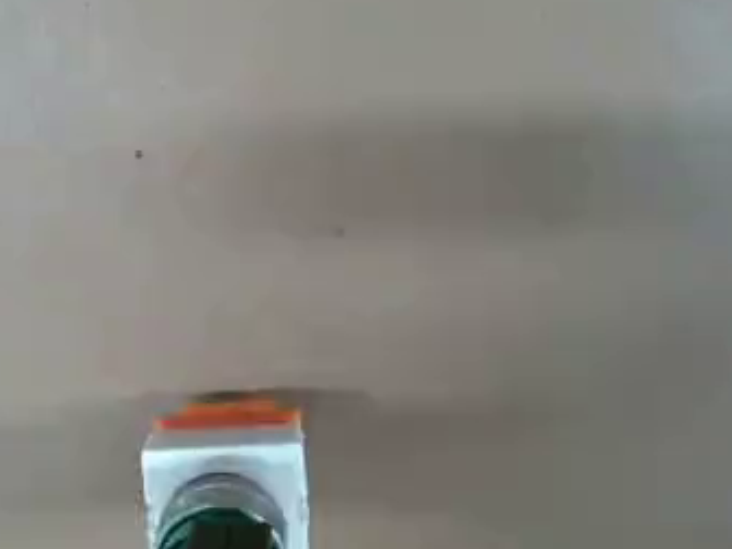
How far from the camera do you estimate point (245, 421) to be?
0.667 ft

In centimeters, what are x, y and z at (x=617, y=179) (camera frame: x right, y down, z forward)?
(6.5, -2.5, 22.9)

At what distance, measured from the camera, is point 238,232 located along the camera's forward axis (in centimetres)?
22.0

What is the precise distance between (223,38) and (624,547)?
0.179 m

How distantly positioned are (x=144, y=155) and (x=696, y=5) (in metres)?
0.145

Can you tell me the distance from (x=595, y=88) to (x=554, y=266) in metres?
0.047

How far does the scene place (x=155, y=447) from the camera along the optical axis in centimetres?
18.3

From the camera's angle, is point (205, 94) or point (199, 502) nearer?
point (199, 502)

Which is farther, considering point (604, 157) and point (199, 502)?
point (604, 157)

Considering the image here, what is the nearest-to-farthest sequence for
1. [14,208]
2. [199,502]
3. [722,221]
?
[199,502]
[14,208]
[722,221]

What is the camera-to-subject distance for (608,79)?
22.4 centimetres

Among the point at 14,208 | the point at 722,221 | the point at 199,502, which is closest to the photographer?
the point at 199,502

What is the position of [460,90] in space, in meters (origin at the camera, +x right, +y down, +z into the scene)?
(0.024, -0.047, 0.220)

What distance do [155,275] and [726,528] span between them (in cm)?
17.6

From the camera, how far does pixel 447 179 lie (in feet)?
0.735

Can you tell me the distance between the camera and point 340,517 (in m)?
0.236

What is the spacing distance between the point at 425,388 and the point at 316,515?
0.047m

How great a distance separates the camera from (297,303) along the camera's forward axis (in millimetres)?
225

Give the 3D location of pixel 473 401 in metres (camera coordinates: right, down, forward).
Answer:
(0.029, 0.035, 0.235)

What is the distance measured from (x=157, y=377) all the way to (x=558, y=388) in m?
0.109

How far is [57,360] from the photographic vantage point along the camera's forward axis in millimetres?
220

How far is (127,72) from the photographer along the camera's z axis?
21.0 centimetres

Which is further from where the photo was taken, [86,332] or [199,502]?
[86,332]
